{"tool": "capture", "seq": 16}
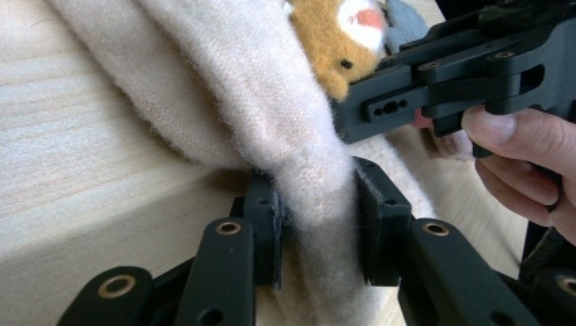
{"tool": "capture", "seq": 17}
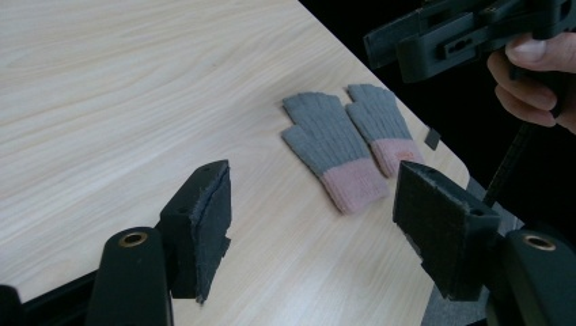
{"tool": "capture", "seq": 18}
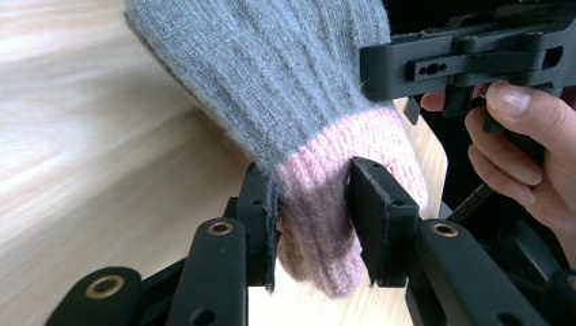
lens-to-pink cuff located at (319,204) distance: 9cm
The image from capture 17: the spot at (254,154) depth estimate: 30cm
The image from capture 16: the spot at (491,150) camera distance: 13cm
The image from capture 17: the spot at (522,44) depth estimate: 16cm
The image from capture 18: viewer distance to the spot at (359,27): 12cm
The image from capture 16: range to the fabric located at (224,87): 7cm
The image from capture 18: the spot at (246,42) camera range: 9cm
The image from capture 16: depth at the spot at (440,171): 23cm
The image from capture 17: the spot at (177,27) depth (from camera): 34cm
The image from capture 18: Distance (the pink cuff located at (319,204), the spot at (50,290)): 10cm
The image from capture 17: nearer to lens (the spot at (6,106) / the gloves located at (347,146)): The spot at (6,106)
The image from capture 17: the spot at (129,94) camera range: 27cm
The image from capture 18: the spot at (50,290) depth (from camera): 10cm
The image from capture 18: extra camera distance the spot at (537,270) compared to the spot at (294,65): 21cm
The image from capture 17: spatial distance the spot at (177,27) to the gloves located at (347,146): 24cm
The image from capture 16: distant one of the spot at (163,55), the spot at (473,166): The spot at (473,166)
